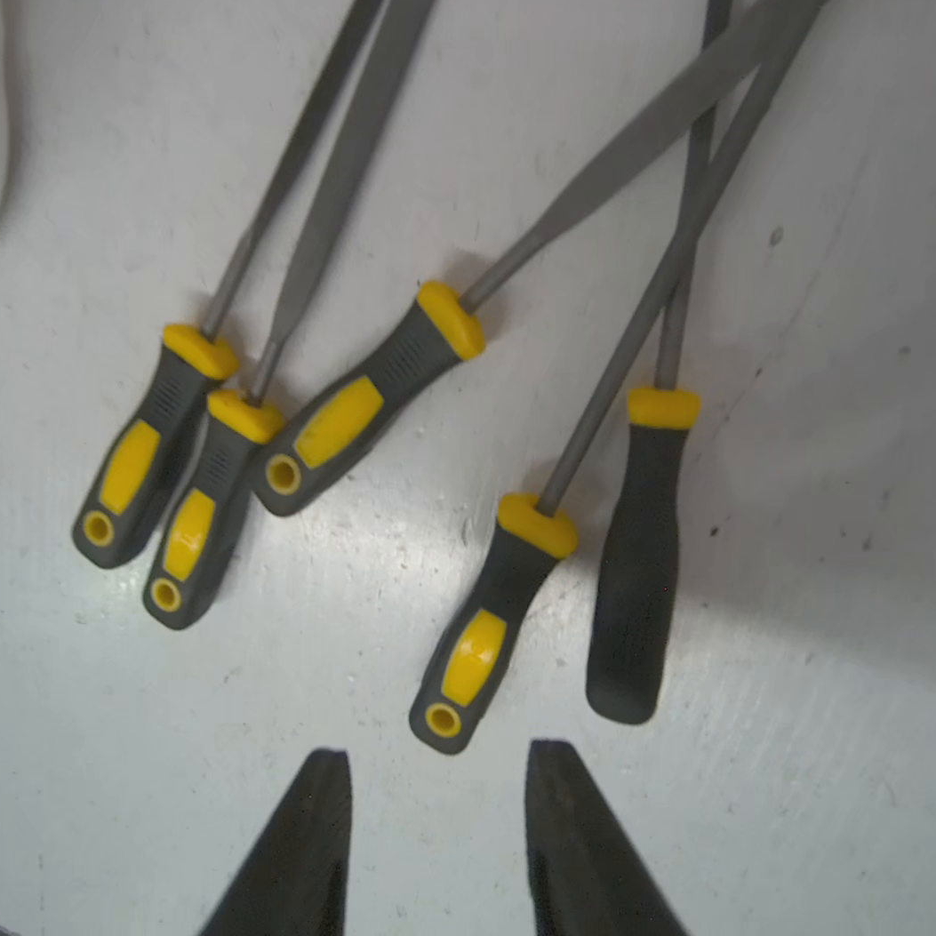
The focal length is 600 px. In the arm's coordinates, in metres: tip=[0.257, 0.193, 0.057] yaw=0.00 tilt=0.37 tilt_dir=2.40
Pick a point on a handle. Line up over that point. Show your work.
Handle: pixel (531, 538)
Spot straight below the gripper: (449, 647)
Offset right in the picture: about 0.015 m
Offset up in the picture: about 0.024 m
Picture right, in the arm's axes = (cos(yaw), sin(yaw)) = (cos(0.00), sin(0.00)) = (1.000, 0.000)
Picture up, in the arm's axes = (-sin(yaw), cos(yaw)) = (0.000, 1.000)
Move = offset right * picture right + offset up * picture up = 0.015 * (1.000, 0.000) + 0.024 * (0.000, 1.000) = (0.015, 0.024) m
Target = tip + move = (0.257, 0.193) + (0.015, 0.024) = (0.272, 0.217) m
Length of the move = sqrt(0.015^2 + 0.024^2) = 0.028 m
Already lined up (within 0.02 m)? 0.028 >= 0.02, so no
